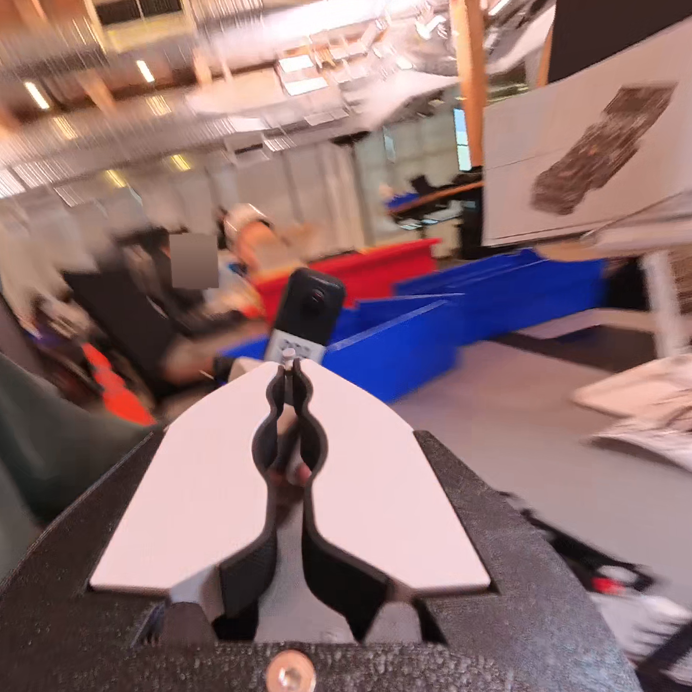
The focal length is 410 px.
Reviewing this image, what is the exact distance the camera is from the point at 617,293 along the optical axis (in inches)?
90.42

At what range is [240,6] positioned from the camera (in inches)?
128.46

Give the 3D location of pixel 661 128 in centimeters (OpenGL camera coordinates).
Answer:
(22.1, 15.0, -34.9)

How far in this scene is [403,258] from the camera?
944 mm

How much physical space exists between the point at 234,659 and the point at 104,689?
0.60 inches

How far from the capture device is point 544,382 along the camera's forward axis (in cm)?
50.6

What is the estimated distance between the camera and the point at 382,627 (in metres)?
0.054

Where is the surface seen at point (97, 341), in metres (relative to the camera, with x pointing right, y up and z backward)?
(-2.202, 0.023, -3.379)

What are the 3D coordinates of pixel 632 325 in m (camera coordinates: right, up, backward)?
(0.391, 0.019, -0.639)

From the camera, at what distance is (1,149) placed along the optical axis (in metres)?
4.454

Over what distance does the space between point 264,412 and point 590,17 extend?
47.6 cm

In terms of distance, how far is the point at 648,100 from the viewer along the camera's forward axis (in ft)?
1.171

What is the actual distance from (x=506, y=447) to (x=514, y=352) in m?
0.278

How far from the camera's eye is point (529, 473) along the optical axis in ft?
1.119

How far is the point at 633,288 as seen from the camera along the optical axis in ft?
7.776
